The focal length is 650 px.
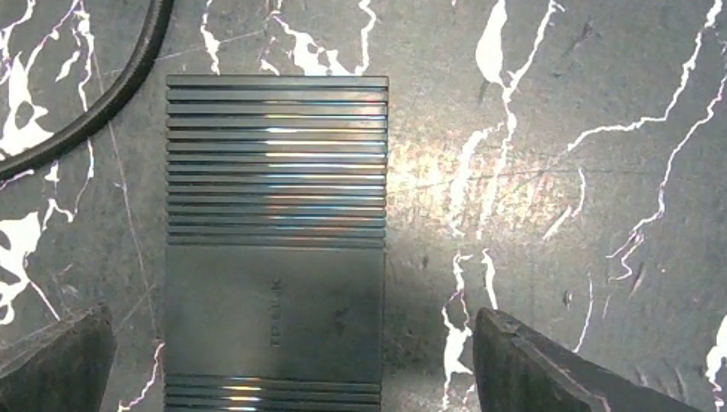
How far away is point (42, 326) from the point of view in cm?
21.1

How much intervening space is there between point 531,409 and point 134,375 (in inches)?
5.89

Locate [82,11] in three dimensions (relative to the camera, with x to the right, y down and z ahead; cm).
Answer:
(-9.5, -6.6, 21.5)

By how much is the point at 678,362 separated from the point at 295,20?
16.9 cm

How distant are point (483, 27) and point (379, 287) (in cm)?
9.3

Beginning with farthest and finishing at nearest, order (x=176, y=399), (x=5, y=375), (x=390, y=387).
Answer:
1. (x=390, y=387)
2. (x=176, y=399)
3. (x=5, y=375)

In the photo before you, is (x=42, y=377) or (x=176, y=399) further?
(x=176, y=399)

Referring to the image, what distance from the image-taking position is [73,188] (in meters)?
0.213

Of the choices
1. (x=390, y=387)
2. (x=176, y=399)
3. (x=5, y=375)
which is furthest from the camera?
(x=390, y=387)

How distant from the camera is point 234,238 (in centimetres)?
18.8

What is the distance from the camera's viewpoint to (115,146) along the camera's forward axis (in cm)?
21.4

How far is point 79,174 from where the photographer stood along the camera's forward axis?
21.3 cm

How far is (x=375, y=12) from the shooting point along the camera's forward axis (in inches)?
8.52

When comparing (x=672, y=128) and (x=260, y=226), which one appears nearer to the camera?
(x=260, y=226)

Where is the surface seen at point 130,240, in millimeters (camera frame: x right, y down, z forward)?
(-79, 12, 213)

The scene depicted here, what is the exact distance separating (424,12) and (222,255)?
0.337ft

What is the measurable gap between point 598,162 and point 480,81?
0.046 m

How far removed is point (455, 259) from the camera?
214mm

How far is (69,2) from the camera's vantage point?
0.707 feet

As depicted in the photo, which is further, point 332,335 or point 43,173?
point 43,173

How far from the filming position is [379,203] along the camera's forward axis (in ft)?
0.640

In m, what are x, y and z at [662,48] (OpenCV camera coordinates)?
(0.096, -0.050, 0.217)

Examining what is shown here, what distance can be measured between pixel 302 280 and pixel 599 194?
102 mm
